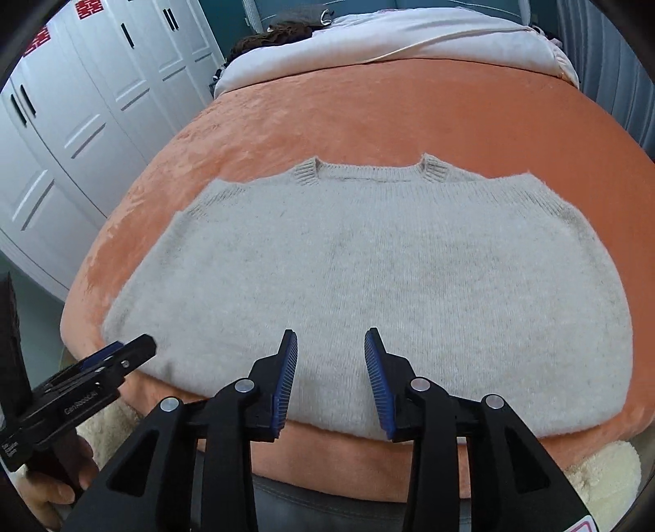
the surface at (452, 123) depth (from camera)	32 cm
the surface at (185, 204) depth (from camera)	34 cm
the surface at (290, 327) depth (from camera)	19 cm
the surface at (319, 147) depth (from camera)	34 cm
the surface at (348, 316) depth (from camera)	18 cm
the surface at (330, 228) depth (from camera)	23 cm
